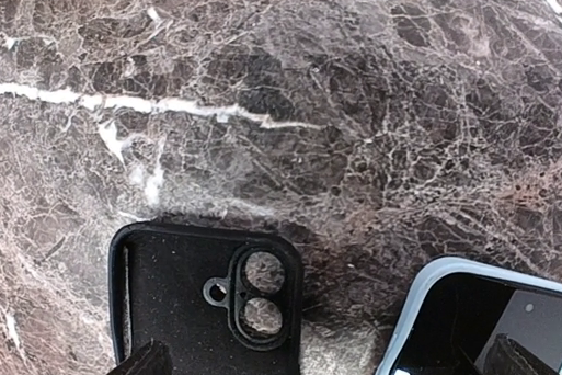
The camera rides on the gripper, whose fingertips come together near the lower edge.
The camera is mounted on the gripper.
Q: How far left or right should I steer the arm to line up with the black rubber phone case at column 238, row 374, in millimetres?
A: It's 37mm to the left.
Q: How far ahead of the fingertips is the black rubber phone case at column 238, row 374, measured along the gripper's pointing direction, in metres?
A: I'd say 0.023m.
